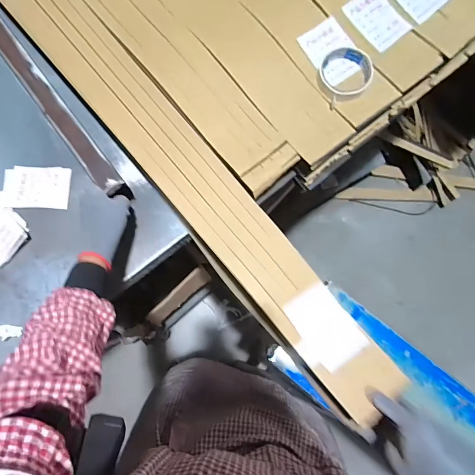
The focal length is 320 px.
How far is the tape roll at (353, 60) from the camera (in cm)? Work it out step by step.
Endpoints: (318, 72), (373, 72)
Actual size ≈ 8.9 cm
Apparent size = 373 − 318 = 55 px
Distance = focal length × actual size / apparent size = 320 × 8.9 / 55 = 51.8 cm
